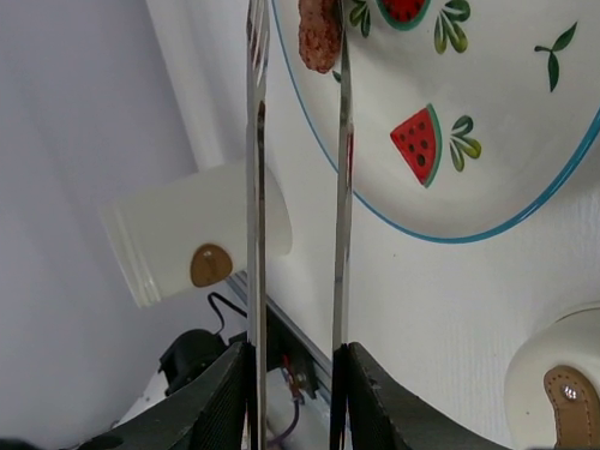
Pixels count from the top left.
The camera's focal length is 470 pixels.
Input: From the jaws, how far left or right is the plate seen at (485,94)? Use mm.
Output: The arm's lateral step to align the jaws with the plate seen at (485,94) is 67 mm to the right.
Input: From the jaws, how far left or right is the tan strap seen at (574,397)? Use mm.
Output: The arm's lateral step to align the jaws with the tan strap seen at (574,397) is 93 mm to the right.
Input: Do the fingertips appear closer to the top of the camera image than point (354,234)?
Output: No.
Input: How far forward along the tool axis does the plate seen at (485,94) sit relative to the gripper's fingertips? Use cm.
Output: The fingertips would draw even with the plate seen at (485,94) after a forward move of 7.7 cm.
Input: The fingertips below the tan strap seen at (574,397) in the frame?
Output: No.
